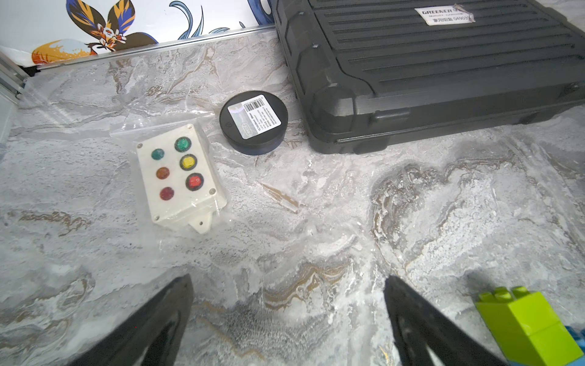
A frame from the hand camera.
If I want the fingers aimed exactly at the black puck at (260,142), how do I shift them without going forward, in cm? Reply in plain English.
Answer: Go 3.1 centimetres left and 1.2 centimetres up.
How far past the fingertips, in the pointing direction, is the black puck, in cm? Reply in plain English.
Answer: Still 15.8 centimetres.
